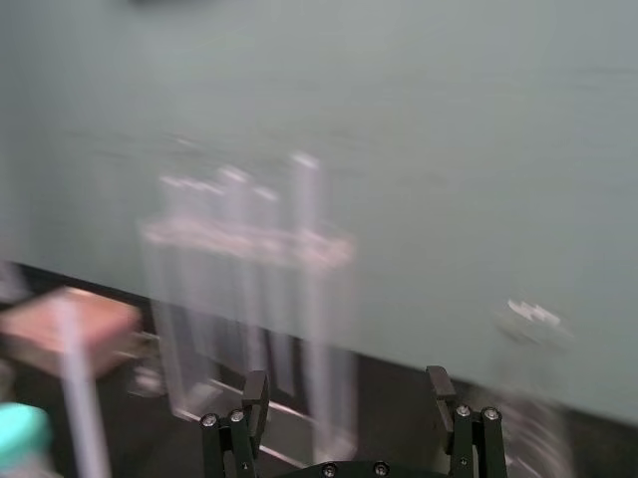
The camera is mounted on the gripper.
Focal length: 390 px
Q: Give me the depth of the point at (509, 55). Report lengths in inches. Tell me briefly.
A: That's 19.8 inches.
Q: Give me the depth of the point at (592, 417). Report lengths in inches. Tell me briefly.
A: That's 13.6 inches.
Q: Give me the depth of the point at (607, 446). Report lengths in inches. Tell me briefly.
A: That's 12.5 inches.
Q: Give me the depth of the point at (590, 303). Report lengths in inches. Tell me briefly.
A: That's 21.7 inches.
Q: Give me the depth of the point at (380, 196). Report lengths in inches. Tell me briefly.
A: That's 25.6 inches.
Q: Give me the depth of the point at (134, 400). Report lengths in inches. Tell me briefly.
A: That's 15.1 inches.
Q: The point at (380, 196) and the point at (145, 145): distance in inches? Tell me briefly.
A: approx 21.5 inches
